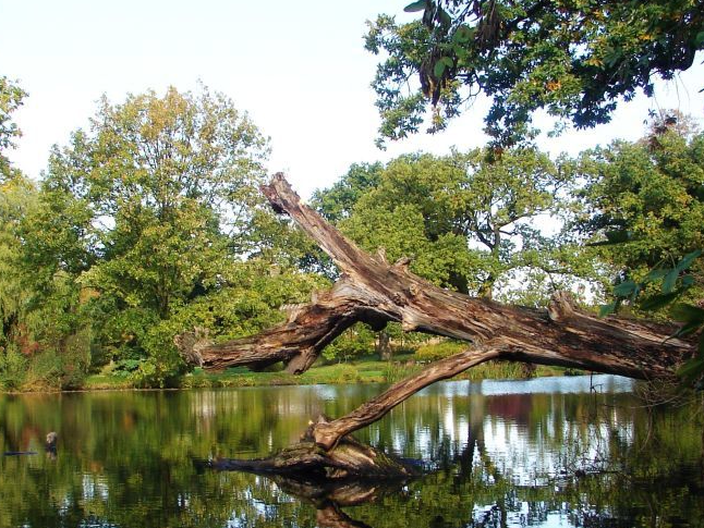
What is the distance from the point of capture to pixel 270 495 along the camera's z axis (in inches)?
449

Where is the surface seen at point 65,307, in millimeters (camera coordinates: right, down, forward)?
(-12354, 1881, 37328)

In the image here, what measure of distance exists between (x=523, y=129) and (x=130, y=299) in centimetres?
2631

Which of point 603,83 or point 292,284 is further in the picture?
point 292,284

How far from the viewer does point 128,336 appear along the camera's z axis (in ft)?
126

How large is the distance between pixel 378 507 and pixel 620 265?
98.4ft

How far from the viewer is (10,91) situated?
32073 mm

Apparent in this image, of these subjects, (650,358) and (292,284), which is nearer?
(650,358)

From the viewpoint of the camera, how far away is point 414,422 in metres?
20.4

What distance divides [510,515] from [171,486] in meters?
4.72

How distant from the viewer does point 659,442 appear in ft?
47.8

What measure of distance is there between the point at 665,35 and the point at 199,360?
7.10 metres

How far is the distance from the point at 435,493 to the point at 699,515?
3210 millimetres

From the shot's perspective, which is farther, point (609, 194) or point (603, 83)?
point (609, 194)

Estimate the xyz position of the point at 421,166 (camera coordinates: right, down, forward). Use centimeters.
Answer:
(322, -459, 4169)

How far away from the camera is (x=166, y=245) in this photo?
3585cm

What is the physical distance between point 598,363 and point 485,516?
222 centimetres

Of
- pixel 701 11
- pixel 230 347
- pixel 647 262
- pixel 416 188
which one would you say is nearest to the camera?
pixel 701 11

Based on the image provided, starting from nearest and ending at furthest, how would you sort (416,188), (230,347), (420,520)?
1. (420,520)
2. (230,347)
3. (416,188)

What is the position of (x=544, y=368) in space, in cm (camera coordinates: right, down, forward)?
(903, 494, 4199)

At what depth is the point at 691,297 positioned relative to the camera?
10546mm

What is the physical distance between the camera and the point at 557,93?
11.8 metres

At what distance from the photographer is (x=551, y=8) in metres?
11.9
